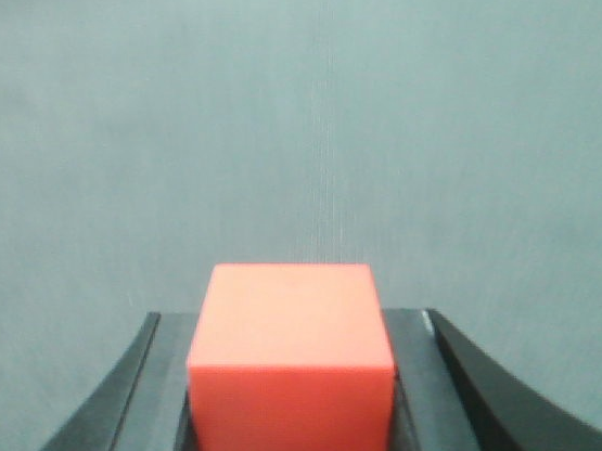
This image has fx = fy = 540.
- The spot at (148, 56) or the magnetic block seen at (291, 365), farther from camera? Use a full sentence.
- Of the spot at (148, 56) and the magnetic block seen at (291, 365), the one farther from the camera is the spot at (148, 56).
- I need to know: is the spot at (485, 49) nearer the camera than the spot at (30, 252) is?
- no
- Is the camera more than 17cm away from the spot at (594, 167)?
- yes
- Find out if the spot at (515, 201) is farther than 70cm from the camera
- no
- What's the z-distance of the spot at (354, 245) from the camera? Round it. Use a full sentence.
- The estimated depth of the spot at (354, 245) from the camera is 36cm.
- How far from the camera would you say the spot at (435, 278) is? Round it. Use a full sentence.
- From where the picture was taken, the spot at (435, 278) is about 34cm away.
